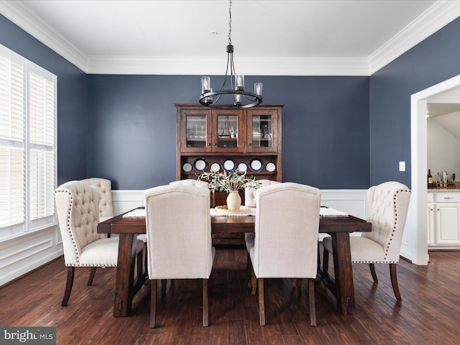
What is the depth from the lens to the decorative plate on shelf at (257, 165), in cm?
400.4
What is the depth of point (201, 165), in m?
3.971
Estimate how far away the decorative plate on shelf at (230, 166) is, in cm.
397.5
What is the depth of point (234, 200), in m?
2.406
